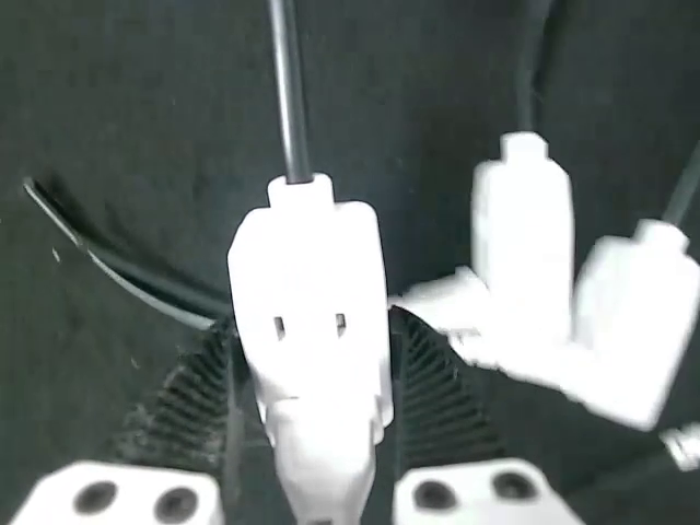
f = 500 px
- the white outlet socket near [307, 296] z distance from camera: 106 mm
- nearer of the point at [77, 381] and the white two-prong plug near [524, 234]: the white two-prong plug near [524, 234]
- the point at [598, 481] vs the point at [218, 53] nearer: the point at [218, 53]
- the point at [489, 442] distance from viewpoint: 88 mm
- camera depth of the point at [501, 196]: 139 mm
- the point at [176, 456] camera depth: 83 mm
- the point at [259, 352] depth value: 109 mm
